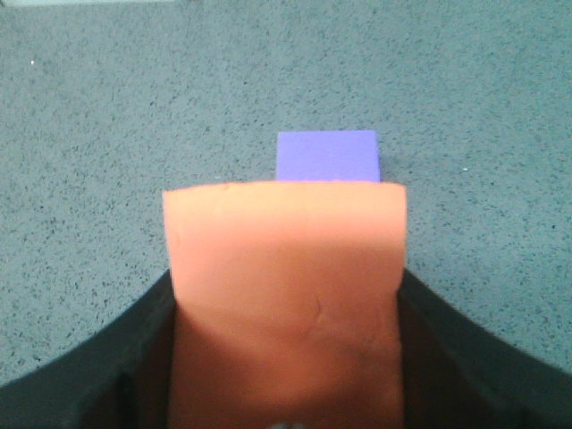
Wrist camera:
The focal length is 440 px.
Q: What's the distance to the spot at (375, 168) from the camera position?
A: 25.3cm.
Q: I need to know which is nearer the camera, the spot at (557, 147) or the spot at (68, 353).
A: The spot at (68, 353).
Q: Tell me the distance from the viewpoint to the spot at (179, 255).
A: 9.8cm.
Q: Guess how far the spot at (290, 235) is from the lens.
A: 9.8cm.
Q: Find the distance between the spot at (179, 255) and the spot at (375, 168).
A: 17.5cm.
